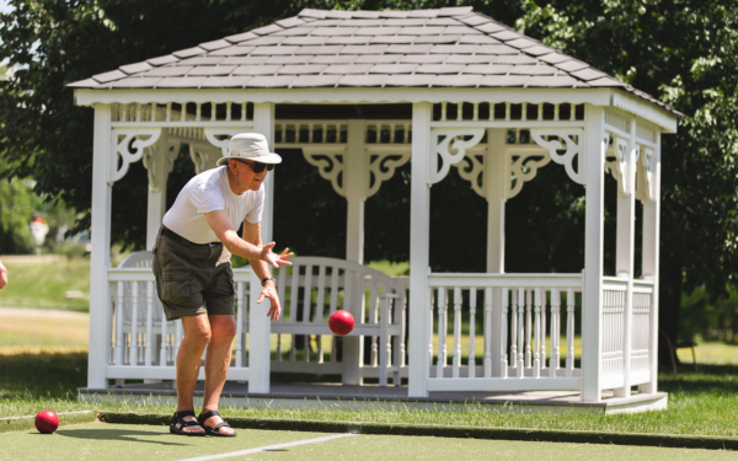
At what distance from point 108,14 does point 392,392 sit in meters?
12.8

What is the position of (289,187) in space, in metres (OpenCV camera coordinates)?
(-1.16, -0.63, 30.97)

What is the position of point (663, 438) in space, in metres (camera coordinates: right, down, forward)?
(1.84, 1.30, 13.22)

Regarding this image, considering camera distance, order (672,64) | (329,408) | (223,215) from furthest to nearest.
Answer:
(672,64) > (329,408) > (223,215)

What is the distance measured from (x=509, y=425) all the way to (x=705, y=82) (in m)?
14.7

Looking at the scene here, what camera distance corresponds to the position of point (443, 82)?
58.0 ft

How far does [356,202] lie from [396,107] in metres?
1.34

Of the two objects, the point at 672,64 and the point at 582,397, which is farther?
the point at 672,64

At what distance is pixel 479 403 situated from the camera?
17.7 metres

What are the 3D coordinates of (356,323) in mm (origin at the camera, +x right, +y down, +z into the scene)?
(-126, 914, 20687)

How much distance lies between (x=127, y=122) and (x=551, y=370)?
4.36m

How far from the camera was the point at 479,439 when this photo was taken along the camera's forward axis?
1362cm

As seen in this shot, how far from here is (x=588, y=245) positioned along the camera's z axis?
17703 millimetres

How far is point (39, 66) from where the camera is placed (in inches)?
1221

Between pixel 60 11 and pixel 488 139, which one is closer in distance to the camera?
pixel 488 139

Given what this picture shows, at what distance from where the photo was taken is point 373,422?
46.3 ft

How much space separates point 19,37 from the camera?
104ft

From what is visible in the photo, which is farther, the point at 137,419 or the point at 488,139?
the point at 488,139

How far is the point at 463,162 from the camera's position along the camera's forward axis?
76.3ft

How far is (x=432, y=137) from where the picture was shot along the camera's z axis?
59.3 ft

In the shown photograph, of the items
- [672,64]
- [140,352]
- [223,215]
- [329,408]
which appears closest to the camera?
[223,215]

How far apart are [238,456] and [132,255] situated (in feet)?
29.7

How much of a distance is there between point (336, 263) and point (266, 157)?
8633 millimetres
